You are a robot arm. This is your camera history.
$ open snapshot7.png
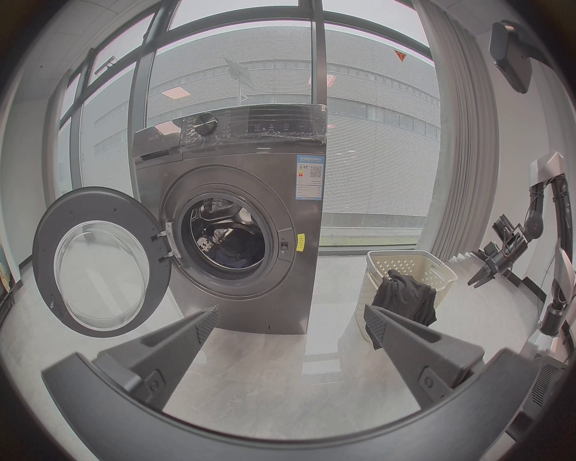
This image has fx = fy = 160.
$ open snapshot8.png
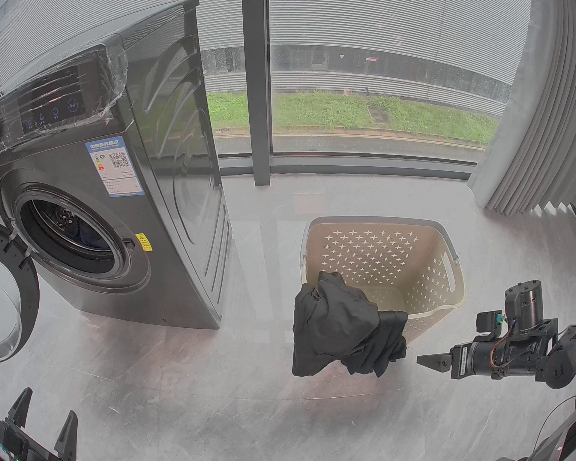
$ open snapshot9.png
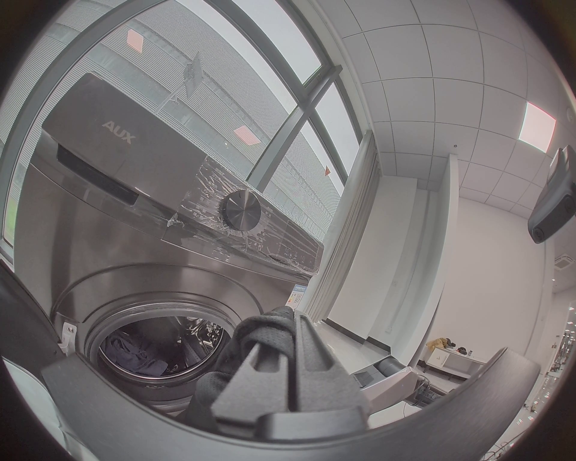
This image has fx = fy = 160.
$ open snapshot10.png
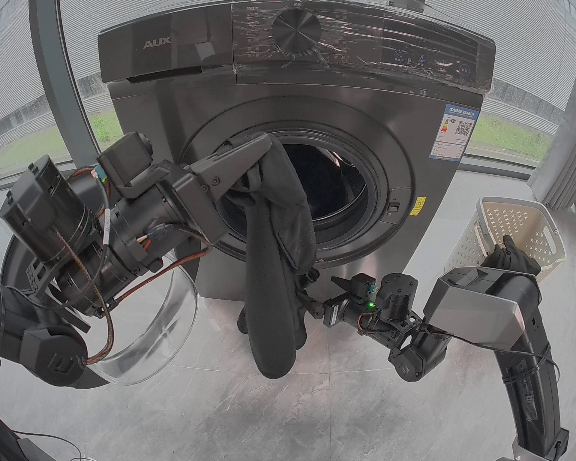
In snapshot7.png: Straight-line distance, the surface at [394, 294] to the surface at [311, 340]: 41.6 centimeters.
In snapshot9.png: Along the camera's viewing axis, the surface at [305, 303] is 154.7 centimeters out.
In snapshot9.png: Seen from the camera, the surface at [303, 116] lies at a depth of 109.2 centimeters.
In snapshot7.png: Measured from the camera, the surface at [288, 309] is 54.1 centimeters away.
